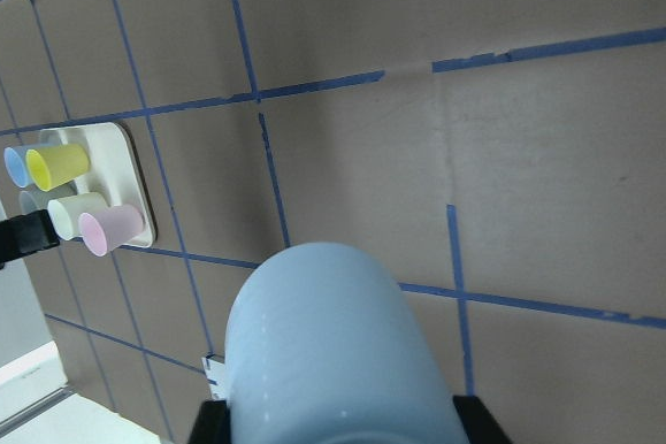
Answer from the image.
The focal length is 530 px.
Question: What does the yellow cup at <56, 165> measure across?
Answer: 6.5 cm.

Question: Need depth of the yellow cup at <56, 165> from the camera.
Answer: 92.0 cm.

